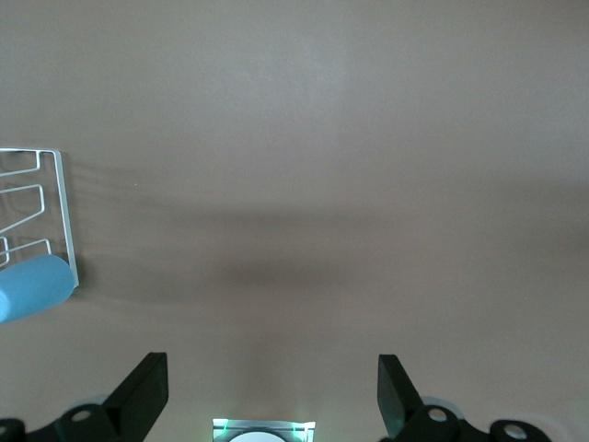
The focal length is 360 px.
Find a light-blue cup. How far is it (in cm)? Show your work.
Position in the image: (38, 283)
Endpoints: (22, 261), (41, 310)
Size in the image = √((41 − 22)² + (310 − 261)²) = 53 px
Physical size ≈ 7.5 cm
Depth = focal length × physical size ÷ size in the image = 360 × 7.5 ÷ 53 = 50.9 cm
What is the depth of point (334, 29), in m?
0.51
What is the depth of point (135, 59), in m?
0.51
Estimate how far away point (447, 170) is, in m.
0.57
